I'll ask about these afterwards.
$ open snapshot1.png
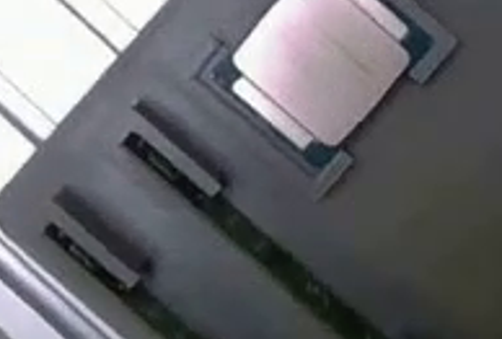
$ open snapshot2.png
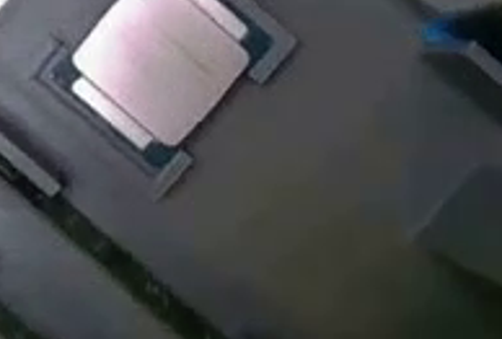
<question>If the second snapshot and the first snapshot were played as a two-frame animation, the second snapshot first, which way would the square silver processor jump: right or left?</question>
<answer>right</answer>
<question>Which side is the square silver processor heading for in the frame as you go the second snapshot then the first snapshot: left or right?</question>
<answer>right</answer>
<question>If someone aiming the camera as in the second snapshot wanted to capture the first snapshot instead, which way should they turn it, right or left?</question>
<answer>left</answer>
